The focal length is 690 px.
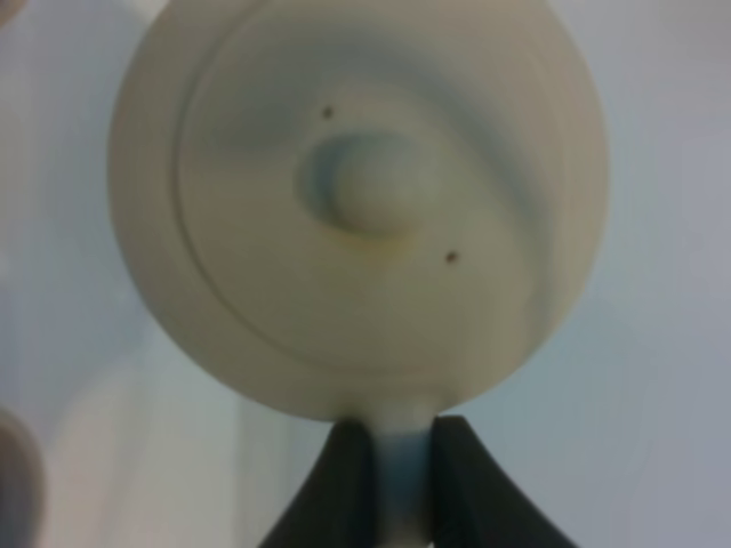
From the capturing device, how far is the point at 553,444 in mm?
353

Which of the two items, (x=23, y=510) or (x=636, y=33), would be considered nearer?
(x=23, y=510)

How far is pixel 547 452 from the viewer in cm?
35.3

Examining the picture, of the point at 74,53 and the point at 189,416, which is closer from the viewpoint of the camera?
the point at 74,53

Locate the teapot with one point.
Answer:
(360, 204)

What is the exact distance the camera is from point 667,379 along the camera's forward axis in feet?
1.127

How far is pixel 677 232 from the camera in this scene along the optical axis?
31.5cm

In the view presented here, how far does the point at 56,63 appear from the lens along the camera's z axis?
0.208m

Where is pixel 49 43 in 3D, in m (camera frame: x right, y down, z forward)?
(-0.093, -0.068, 0.205)

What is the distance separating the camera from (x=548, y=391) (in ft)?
1.141

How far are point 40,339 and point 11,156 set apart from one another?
2.18 inches

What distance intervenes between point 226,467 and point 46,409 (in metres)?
0.124

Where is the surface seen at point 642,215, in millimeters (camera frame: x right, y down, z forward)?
(123, -27, 315)

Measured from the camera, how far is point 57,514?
0.742ft

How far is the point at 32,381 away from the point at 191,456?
0.330 ft

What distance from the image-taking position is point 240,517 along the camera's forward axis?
1.129 ft

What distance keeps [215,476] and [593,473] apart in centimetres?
19.0

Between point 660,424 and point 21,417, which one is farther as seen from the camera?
point 660,424
